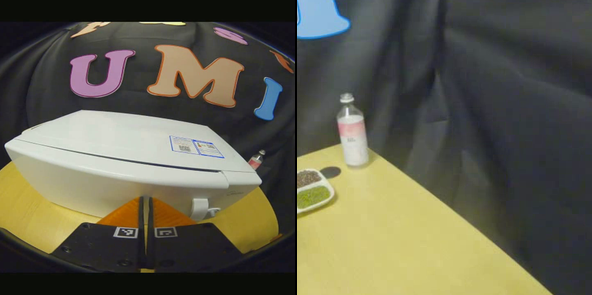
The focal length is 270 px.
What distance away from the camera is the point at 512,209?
86.8 cm

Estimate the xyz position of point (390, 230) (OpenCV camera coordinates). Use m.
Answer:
(-0.085, 0.155, 0.413)

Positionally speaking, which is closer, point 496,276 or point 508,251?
point 496,276

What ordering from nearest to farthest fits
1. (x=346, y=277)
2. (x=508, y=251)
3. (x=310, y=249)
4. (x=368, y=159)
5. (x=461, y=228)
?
(x=346, y=277) < (x=310, y=249) < (x=461, y=228) < (x=368, y=159) < (x=508, y=251)

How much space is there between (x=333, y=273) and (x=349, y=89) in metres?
0.53

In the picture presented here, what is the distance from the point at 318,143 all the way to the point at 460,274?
534mm

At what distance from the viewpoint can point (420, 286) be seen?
0.32 metres

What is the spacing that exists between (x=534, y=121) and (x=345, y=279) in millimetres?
649

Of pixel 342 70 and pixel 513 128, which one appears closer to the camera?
pixel 342 70

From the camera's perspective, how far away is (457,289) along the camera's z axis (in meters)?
0.32

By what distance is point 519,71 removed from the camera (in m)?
0.70

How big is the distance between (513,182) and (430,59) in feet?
1.63

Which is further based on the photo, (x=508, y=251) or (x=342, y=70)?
(x=508, y=251)

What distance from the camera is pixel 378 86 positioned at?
0.72m

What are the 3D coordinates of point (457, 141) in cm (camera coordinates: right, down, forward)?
(4.8, -2.7, 94.2)

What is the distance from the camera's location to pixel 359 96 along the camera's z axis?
27.17 inches

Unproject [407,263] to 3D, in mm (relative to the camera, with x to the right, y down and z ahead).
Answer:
(-43, 189, 351)

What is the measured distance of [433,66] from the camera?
0.84 meters

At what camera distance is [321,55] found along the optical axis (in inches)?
22.87

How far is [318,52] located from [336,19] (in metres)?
0.12

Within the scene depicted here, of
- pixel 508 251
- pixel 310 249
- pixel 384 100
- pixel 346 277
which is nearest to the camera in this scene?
pixel 346 277

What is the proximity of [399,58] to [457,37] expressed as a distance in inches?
8.51

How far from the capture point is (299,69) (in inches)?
21.79
